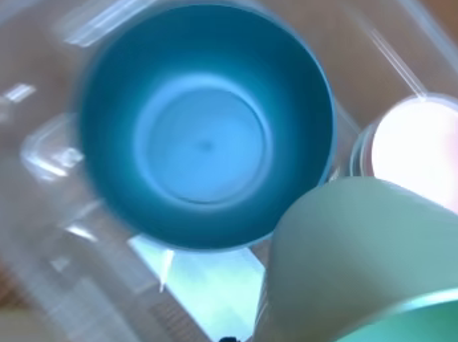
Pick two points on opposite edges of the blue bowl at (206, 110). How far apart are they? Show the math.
Actual size ≈ 16.9 cm
Edges: (113, 211), (294, 34)
Size in the image = √((294 − 113)² + (211 − 34)²) = 253 px
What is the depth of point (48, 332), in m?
0.34
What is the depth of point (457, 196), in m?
0.26
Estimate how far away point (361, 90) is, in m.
0.40
